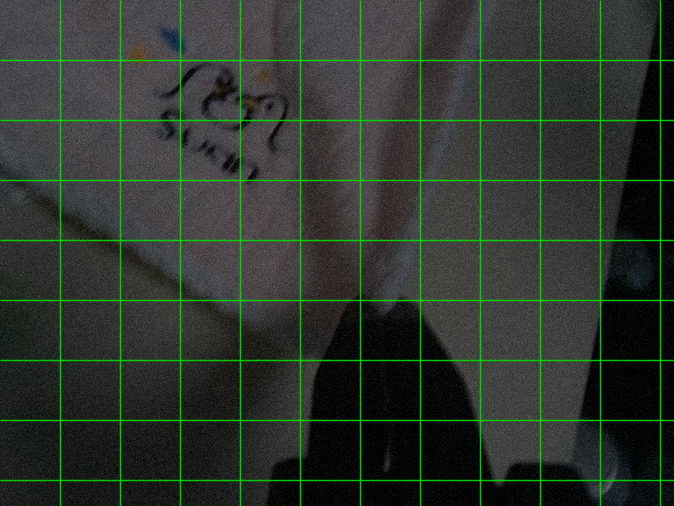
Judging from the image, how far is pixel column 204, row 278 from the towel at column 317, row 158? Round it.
approximately 6 cm
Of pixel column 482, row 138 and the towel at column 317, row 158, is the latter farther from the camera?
no
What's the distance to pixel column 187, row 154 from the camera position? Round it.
approximately 13 cm
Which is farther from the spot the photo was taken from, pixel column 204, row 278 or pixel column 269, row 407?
pixel column 269, row 407
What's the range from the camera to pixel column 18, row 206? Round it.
approximately 13 cm
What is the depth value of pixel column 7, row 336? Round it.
approximately 12 cm
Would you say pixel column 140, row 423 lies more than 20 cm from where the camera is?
no
